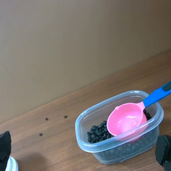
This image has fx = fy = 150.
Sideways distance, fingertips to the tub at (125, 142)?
Roughly 6.2 centimeters to the right.

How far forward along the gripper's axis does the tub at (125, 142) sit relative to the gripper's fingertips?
11.1 centimeters ahead.

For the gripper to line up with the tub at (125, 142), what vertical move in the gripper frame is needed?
That's 11.1 centimeters down, gripper frame.

